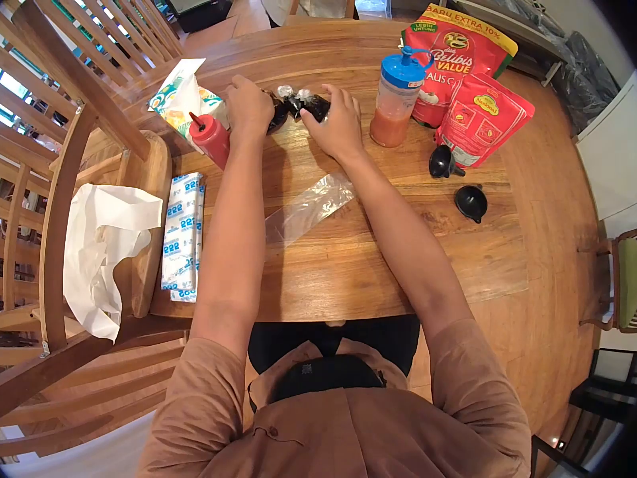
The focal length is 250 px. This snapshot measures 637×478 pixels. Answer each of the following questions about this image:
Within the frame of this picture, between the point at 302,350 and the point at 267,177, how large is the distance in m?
0.368

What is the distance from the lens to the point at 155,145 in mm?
397

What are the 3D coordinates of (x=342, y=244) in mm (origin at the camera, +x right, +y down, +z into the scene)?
(38, 8, 389)

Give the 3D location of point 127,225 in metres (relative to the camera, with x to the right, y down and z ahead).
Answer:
(-0.277, -0.019, 0.279)

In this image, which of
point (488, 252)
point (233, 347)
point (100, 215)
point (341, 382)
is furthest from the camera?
point (341, 382)

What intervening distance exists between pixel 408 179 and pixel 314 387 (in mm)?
436

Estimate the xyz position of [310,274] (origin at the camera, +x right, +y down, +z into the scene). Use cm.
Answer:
(-1.2, 5.5, 38.3)

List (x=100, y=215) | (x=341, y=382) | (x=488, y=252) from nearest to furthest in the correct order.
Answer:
(x=100, y=215)
(x=488, y=252)
(x=341, y=382)

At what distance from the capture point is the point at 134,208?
278mm

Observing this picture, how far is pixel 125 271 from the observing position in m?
0.330

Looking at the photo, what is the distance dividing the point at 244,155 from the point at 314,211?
152mm

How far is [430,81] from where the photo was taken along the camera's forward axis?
0.309m

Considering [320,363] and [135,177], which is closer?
[135,177]

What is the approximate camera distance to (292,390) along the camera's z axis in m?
0.428

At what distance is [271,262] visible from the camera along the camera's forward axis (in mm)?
387

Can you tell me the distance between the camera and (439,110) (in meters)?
0.357

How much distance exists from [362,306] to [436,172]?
0.263m

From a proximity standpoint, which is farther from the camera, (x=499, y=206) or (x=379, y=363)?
(x=379, y=363)

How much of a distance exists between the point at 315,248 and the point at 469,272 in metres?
0.269

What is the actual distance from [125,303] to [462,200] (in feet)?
2.034

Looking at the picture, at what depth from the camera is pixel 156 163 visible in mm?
389

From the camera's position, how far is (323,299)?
37.2 centimetres

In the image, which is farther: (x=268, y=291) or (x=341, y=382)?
(x=341, y=382)
